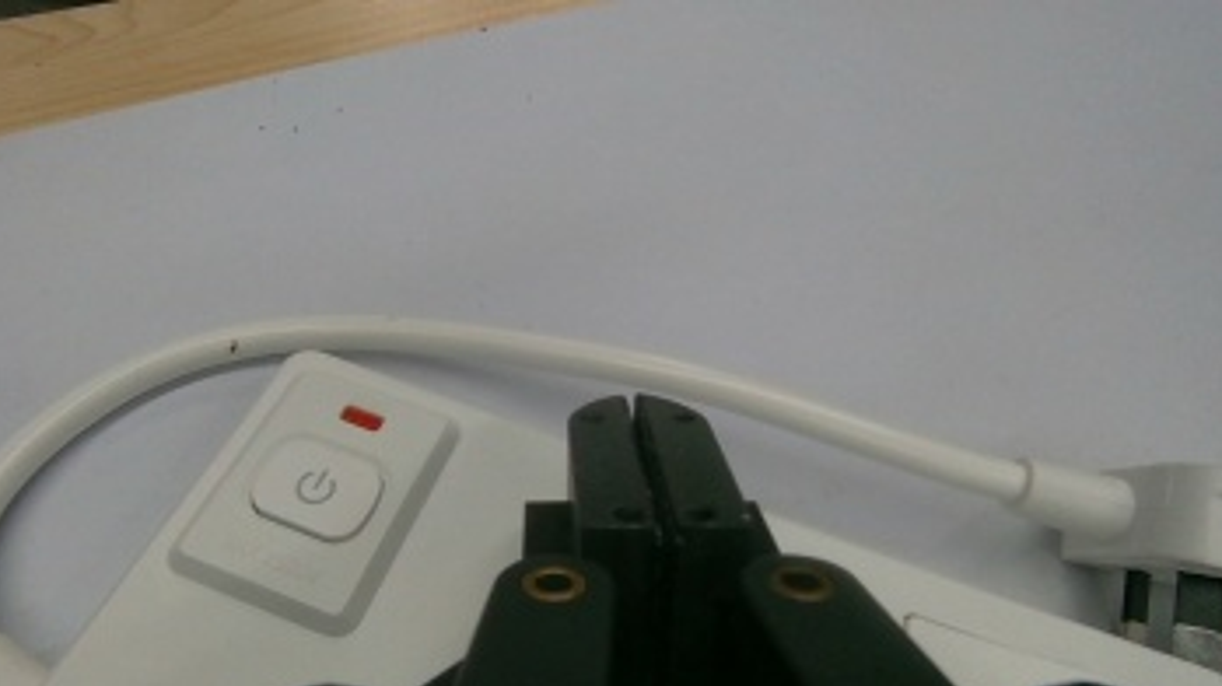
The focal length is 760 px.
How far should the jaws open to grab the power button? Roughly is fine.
18 mm

